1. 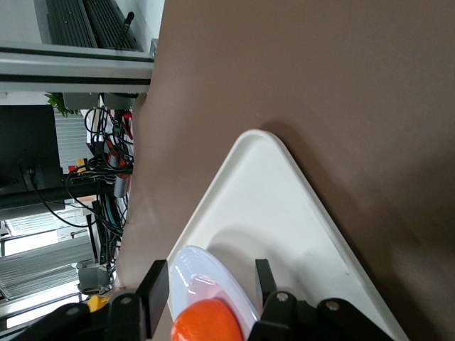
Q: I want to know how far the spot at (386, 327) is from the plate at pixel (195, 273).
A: 16.4 centimeters
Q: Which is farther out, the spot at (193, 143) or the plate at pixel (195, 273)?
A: the spot at (193, 143)
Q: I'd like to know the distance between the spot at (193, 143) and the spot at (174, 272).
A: 14.2 centimeters
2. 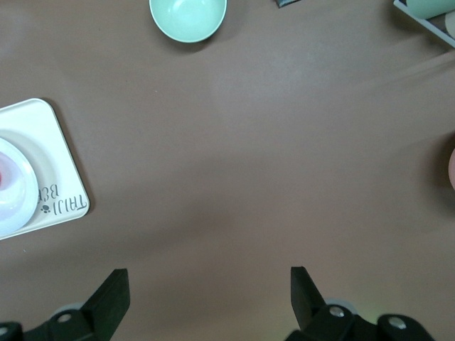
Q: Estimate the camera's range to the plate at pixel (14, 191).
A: 60.5 centimeters
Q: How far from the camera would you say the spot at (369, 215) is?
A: 58.9 centimeters
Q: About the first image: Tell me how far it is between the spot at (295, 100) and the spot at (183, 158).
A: 19.9 centimeters
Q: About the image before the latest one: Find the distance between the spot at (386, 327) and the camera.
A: 13.9 centimeters
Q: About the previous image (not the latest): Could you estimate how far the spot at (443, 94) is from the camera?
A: 11.2 centimeters
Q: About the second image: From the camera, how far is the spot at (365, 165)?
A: 56.9 centimeters
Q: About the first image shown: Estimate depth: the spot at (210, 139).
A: 28.2 centimeters
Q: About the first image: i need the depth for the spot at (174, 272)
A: 28.7 centimeters
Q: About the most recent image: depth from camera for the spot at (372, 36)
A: 52.1 centimeters
